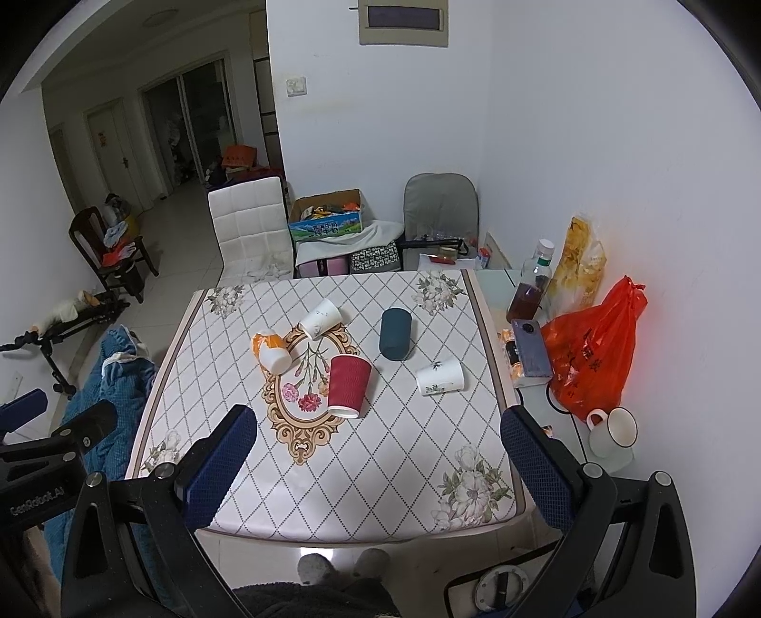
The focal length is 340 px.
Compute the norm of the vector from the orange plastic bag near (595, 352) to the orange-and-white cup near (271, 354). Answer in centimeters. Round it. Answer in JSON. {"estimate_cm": 78}
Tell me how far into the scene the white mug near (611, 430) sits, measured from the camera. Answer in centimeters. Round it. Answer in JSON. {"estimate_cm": 67}
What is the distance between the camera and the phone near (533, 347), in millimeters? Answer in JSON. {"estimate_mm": 822}
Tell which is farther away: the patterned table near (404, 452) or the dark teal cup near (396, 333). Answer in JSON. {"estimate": "dark teal cup"}
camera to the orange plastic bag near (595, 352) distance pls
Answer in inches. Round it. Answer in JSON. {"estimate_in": 28}
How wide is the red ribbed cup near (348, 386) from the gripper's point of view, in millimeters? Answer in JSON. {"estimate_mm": 83}
